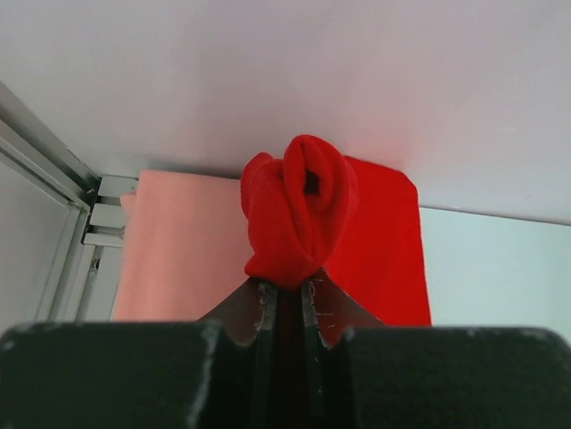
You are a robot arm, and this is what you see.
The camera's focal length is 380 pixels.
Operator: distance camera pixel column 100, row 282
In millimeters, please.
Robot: 340mm
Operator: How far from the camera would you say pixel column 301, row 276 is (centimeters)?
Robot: 10.9cm
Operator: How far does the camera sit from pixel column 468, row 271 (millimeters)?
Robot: 338mm
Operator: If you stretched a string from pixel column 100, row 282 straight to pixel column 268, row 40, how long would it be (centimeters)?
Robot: 26.6cm
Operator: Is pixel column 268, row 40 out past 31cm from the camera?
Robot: no
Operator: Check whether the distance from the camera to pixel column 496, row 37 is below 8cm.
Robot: no
